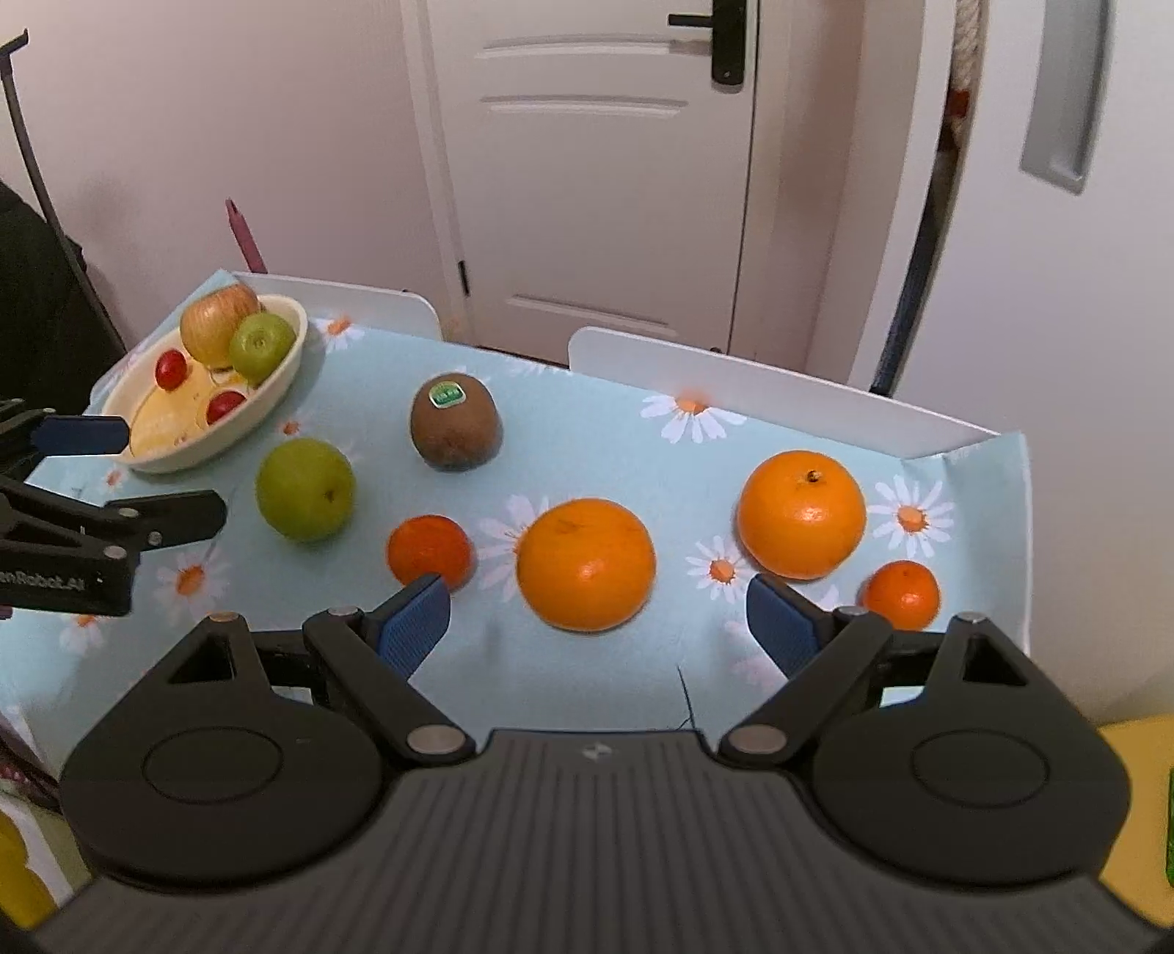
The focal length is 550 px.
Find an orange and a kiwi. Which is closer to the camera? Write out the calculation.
Orange: pixel (585, 558), depth ≈ 21.0 cm
Kiwi: pixel (454, 412), depth ≈ 28.5 cm
Compare the depths: 21.0 < 28.5
Answer: orange
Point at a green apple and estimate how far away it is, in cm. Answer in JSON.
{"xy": [303, 478], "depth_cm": 24.2}
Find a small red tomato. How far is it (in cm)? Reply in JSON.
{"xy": [173, 365], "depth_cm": 35.9}
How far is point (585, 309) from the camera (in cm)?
141.7
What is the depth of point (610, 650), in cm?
22.6
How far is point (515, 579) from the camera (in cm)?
25.3
